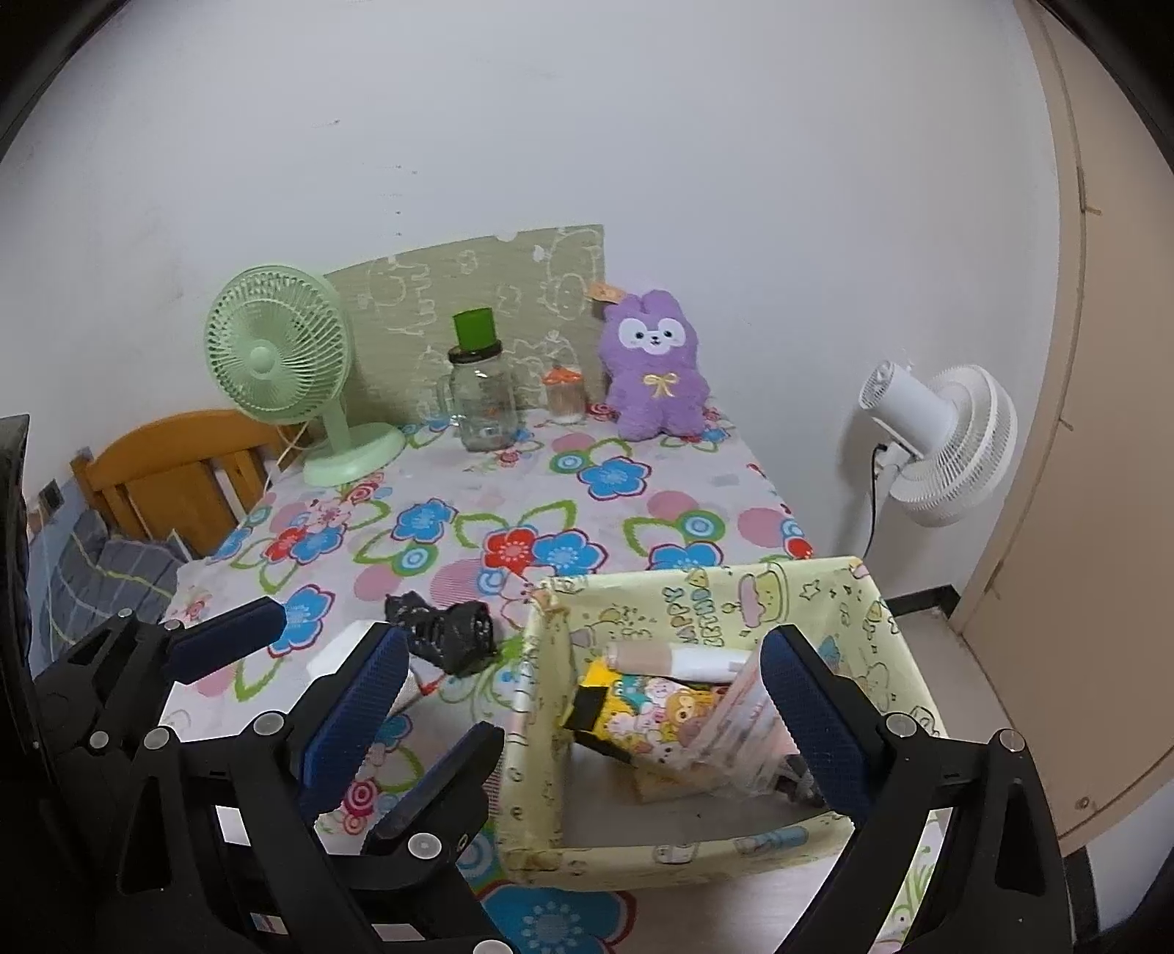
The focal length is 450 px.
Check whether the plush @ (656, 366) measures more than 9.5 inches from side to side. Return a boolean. False
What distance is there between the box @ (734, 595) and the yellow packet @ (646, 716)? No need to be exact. Approx. 8 centimeters
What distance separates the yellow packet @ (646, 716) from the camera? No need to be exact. Approx. 22 centimeters
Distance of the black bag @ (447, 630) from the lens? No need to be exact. Approx. 30 centimeters
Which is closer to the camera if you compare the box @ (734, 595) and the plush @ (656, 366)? The box
